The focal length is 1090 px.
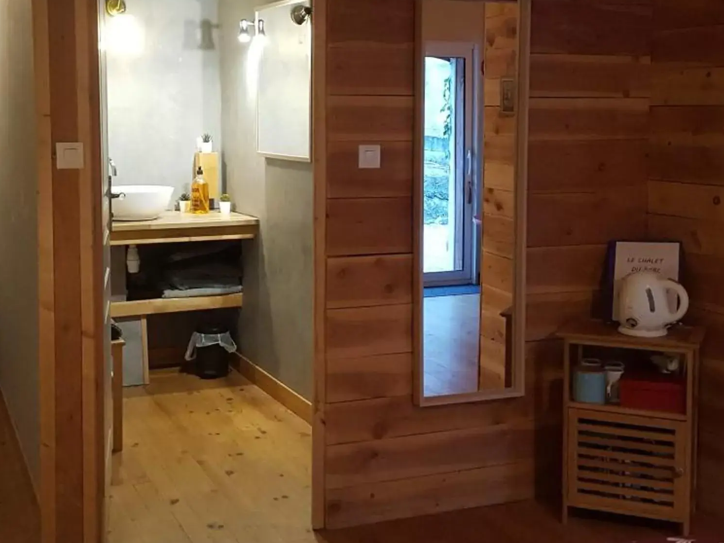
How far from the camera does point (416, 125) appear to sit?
142 inches

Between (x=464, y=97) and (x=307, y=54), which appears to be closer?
(x=464, y=97)

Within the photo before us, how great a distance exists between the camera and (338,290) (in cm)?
359

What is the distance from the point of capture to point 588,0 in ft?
12.4

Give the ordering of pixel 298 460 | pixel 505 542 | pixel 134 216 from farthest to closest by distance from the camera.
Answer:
1. pixel 134 216
2. pixel 298 460
3. pixel 505 542

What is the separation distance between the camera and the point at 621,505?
3.68 m

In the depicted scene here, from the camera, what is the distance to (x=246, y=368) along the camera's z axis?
565 cm

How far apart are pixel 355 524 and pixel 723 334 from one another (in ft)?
4.58

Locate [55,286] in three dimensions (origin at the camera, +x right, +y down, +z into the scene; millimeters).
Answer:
(-892, 43, 3154)

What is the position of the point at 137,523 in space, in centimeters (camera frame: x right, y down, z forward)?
(-76, 86, 370)

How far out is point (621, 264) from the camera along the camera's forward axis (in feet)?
12.5

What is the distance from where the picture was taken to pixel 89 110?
123 inches

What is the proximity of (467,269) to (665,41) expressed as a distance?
1052 mm

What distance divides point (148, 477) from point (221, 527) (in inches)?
23.9

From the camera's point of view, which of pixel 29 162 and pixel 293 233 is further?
pixel 293 233

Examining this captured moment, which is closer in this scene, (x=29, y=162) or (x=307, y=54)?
(x=29, y=162)

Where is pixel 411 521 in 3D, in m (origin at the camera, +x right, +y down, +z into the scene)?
(0.17, 0.85, 3.74)

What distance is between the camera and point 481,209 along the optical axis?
3855mm

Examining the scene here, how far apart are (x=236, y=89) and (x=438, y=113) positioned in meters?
2.16

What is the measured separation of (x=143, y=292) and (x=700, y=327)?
9.39ft

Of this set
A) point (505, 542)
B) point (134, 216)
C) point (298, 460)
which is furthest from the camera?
point (134, 216)

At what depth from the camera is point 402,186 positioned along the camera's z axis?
11.9ft

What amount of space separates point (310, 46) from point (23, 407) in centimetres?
191
